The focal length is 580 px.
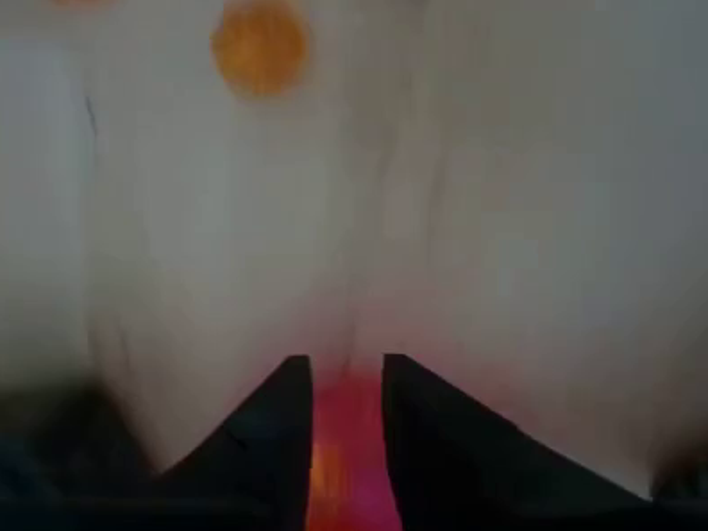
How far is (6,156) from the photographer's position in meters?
0.17

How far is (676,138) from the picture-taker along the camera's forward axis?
15.2 cm

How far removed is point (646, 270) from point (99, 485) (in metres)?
0.17

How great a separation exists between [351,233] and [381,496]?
9.2 centimetres

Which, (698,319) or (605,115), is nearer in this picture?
(605,115)

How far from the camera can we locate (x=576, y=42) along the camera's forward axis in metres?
0.14

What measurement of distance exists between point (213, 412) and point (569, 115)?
149mm

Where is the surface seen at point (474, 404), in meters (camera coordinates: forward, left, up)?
(0.085, -0.017, -0.020)

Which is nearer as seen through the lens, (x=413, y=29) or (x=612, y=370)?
(x=413, y=29)

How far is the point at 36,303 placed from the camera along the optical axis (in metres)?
0.19

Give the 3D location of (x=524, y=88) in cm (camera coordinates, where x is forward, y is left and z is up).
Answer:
(15.0, -4.1, 4.3)

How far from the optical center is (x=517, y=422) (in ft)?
0.64

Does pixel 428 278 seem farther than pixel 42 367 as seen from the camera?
No

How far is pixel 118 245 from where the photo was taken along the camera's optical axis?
0.18 metres

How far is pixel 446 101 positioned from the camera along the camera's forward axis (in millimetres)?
153

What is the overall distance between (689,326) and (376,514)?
11.3 cm

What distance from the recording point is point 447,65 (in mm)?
149

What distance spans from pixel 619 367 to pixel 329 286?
0.09 m

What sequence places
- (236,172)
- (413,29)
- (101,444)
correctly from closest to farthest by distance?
(413,29)
(236,172)
(101,444)

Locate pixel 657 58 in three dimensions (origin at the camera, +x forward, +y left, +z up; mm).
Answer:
(145, -69, 48)

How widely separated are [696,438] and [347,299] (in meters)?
0.12

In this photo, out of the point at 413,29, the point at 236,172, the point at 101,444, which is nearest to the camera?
the point at 413,29

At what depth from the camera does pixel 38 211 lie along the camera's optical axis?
17.8cm
